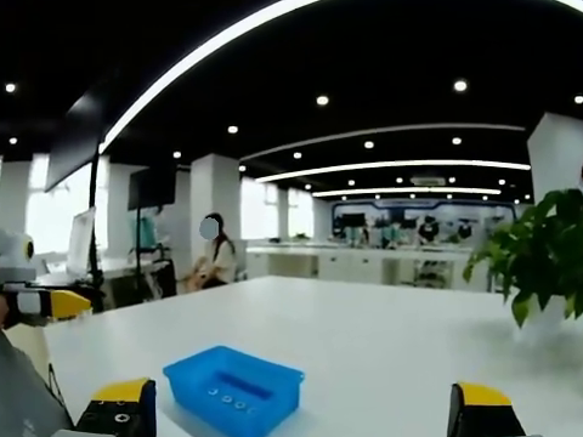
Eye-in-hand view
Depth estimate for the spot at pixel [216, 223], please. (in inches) The spot at pixel [216, 223] sits about 96.9 in away.
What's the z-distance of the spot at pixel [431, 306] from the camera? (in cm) 71.4 cm from the camera.
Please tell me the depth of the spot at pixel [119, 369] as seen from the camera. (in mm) That's 331 mm.
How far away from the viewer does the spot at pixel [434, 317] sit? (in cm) About 61.4 cm.
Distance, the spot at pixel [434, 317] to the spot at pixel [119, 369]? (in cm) My estimate is 78.8 cm.
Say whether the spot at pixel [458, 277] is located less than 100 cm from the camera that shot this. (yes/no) No
